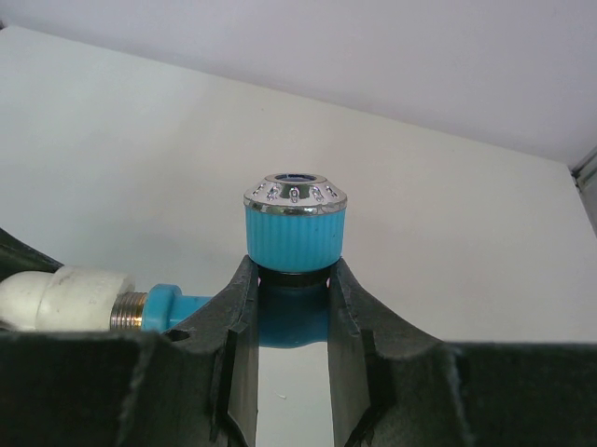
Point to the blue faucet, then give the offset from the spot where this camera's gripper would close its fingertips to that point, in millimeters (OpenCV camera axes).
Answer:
(296, 236), offset (0, -12, -25)

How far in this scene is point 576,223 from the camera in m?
0.595

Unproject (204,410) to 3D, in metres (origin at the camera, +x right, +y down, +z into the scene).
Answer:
(-0.015, 0.028, 0.055)

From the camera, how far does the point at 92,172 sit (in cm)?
50.2

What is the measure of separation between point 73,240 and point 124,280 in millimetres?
333

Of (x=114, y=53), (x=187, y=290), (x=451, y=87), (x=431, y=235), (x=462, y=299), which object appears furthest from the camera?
(x=114, y=53)

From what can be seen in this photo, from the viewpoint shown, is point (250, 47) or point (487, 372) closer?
point (487, 372)

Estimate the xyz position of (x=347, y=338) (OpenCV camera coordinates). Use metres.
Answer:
(0.010, 0.026, 0.081)

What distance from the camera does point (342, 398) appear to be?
90 mm

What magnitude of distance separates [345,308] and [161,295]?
0.289ft

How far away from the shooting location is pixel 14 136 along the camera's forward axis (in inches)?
20.50

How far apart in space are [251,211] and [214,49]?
2.079ft

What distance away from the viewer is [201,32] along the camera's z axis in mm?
639

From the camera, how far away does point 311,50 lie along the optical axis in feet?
2.063

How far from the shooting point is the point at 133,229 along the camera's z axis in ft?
1.504

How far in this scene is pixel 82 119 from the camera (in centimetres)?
56.3

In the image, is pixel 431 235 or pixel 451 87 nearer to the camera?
pixel 431 235
